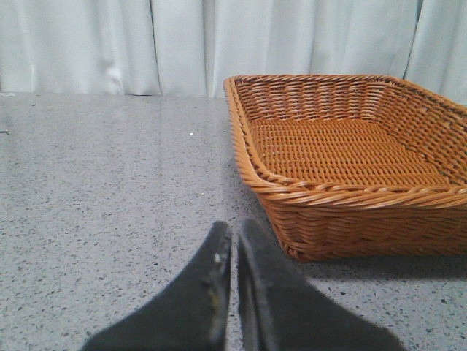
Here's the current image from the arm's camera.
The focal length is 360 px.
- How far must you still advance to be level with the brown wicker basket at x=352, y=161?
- About 25.1 cm along the axis.
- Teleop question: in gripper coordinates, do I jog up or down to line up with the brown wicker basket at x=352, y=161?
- In the end effector's frame, the vertical direction toward the brown wicker basket at x=352, y=161 is down.
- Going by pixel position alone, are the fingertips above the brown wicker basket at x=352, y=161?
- No.
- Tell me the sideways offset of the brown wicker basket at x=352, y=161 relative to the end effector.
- 12.7 cm to the right to line up with the brown wicker basket at x=352, y=161.
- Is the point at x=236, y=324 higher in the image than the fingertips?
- No.
